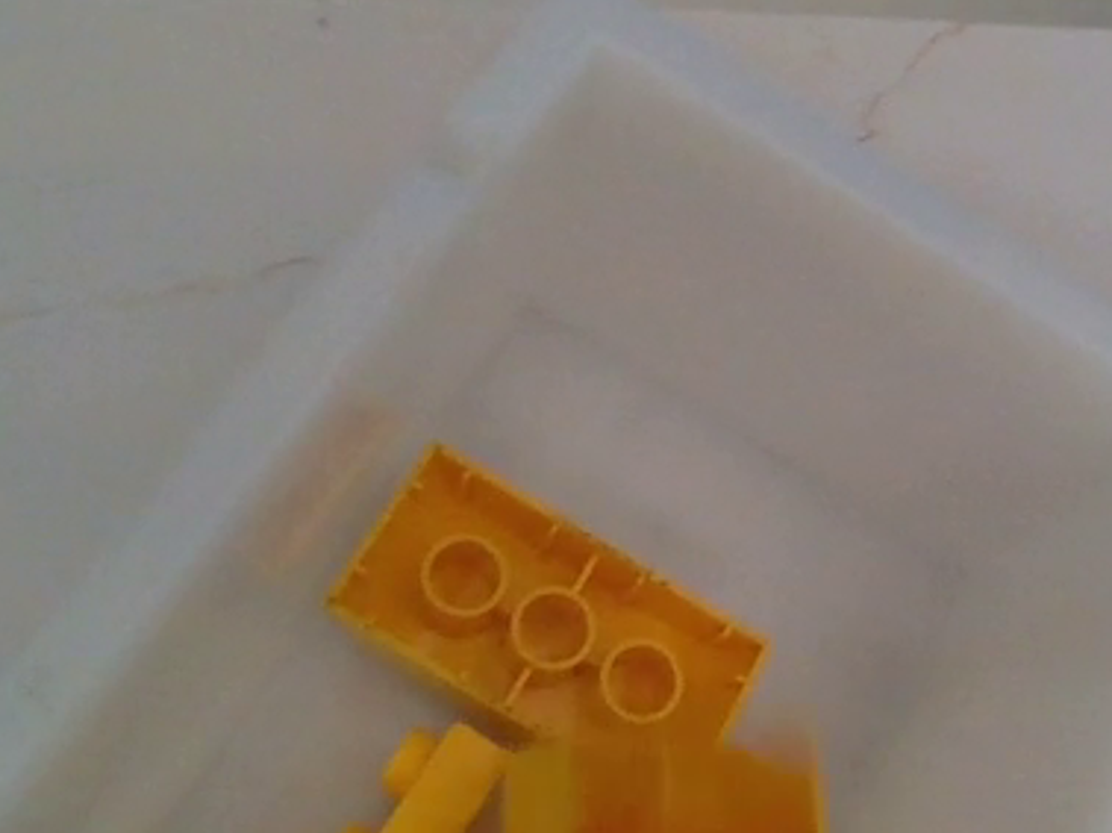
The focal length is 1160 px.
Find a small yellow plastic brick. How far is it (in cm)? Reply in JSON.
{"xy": [504, 601], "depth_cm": 18.1}
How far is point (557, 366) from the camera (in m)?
0.214
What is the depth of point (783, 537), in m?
0.216
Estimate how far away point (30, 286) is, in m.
0.198
